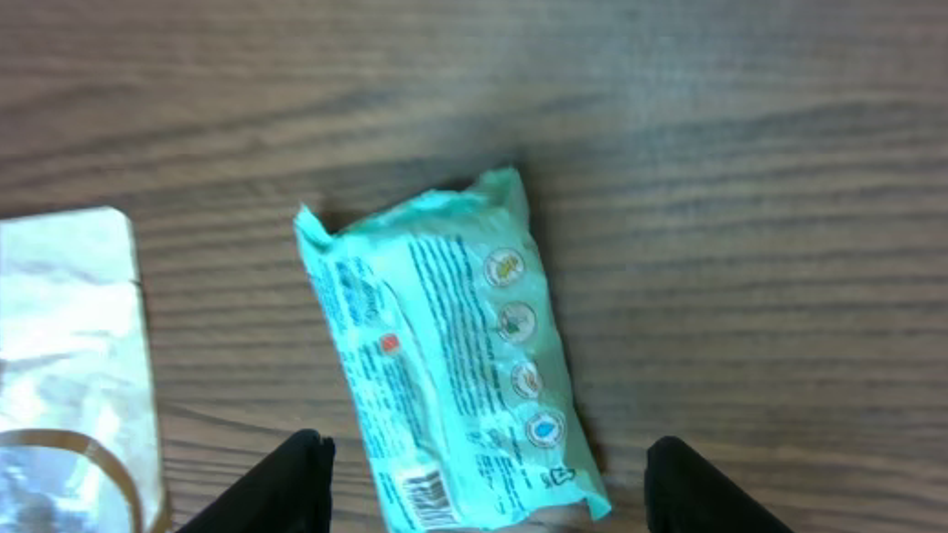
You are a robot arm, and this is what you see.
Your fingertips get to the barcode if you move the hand 1.0 in left, 3.3 in down and 2.9 in forward.
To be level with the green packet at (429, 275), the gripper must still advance 3.5 in.
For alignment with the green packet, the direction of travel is left.
